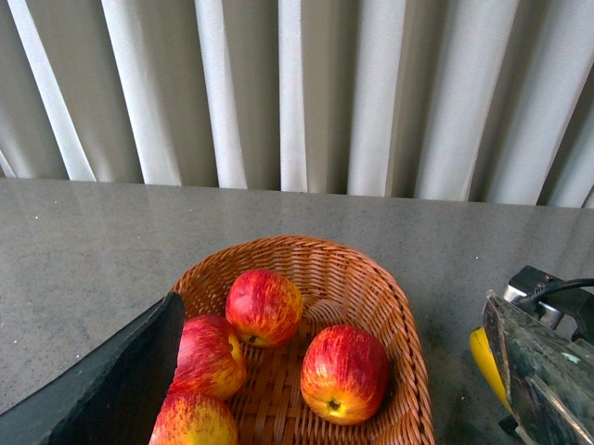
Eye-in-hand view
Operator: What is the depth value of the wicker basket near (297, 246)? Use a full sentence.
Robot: The estimated depth of the wicker basket near (297, 246) from the camera is 437 millimetres.
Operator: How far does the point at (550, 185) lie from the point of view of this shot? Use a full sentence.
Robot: The point at (550, 185) lies at roughly 664 millimetres from the camera.
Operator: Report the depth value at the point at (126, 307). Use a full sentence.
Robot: The point at (126, 307) sits 445 millimetres from the camera.
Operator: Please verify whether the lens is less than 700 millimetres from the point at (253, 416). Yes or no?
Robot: Yes
